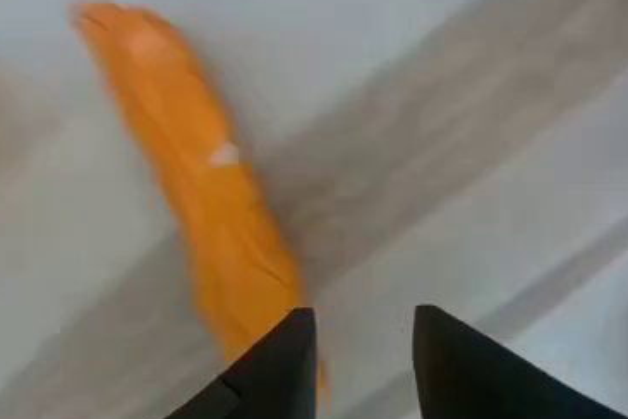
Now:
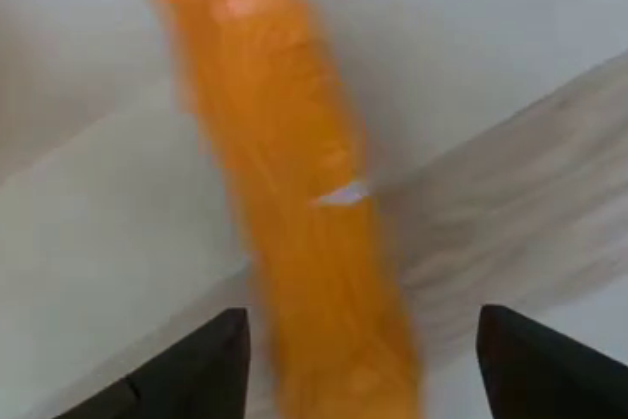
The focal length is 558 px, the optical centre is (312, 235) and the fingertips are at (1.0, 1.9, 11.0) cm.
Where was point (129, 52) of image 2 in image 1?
[76, 84]
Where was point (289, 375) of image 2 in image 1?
[205, 288]
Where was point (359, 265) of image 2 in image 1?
[241, 204]
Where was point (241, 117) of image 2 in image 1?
[151, 114]
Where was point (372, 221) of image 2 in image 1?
[247, 176]
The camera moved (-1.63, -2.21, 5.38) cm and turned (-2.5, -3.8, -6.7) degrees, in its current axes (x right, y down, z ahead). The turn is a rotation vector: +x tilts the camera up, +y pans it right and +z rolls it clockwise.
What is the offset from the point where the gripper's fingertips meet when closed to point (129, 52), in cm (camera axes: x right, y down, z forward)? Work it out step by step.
In image 1: (76, 84)
Lens distortion: small
Corrected for the turn = (76, 84) rotated by (2.5, 3.8, 6.7) degrees = (136, 37)
Disparity in y = 37 - 52 = -15 px
Pixels from centre = 37 - 235 = -198 px
Depth = (focal length · move down - pixels from centre · move ahead) / disparity = (558 · (-2.21) - (-198) · 5.38) / (-15) = (-1233.18 - (-1065.24)) / (-15) = -167.94 / (-15) = 11.2 cm
Right of the camera = (x - centre x) · depth / focal length = (129 - 312) · 11.2 / 558 = -3.7 cm
Down from the camera = (y - centre y) · depth / focal length = (52 - 235) · 11.2 / 558 = -3.7 cm
From the fingertips = (right, down, depth) - fingertips = (-3.7, -3.7, 11.2) - (1.0, 1.9, 11.0) = (-4.7, -5.6, 0.2) cm
If I closed now, would that point be between the fingertips? no
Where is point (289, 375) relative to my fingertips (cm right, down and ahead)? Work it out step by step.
In image 1: (205, 288)
Lens distortion: small
Corrected for the turn = (205, 288) rotated by (2.5, 3.8, 6.7) degrees = (239, 253)
Disparity in y = 253 - 375 = -122 px
Pixels from centre = 253 - 235 = 18 px
Depth = (focal length · move down - pixels from centre · move ahead) / disparity = (558 · (-2.21) - 18 · 5.38) / (-122) = (-1233.18 - 96.84) / (-122) = -1330.02 / (-122) = 10.9 cm
Right of the camera = (x - centre x) · depth / focal length = (289 - 312) · 10.9 / 558 = -0.4 cm
Down from the camera = (y - centre y) · depth / focal length = (375 - 235) · 10.9 / 558 = 2.7 cm
From the fingertips = (right, down, depth) - fingertips = (-0.4, 2.7, 10.9) - (1.0, 1.9, 11.0) = (-1.4, 0.8, -0.1) cm
If I closed now, would that point be between the fingertips? yes
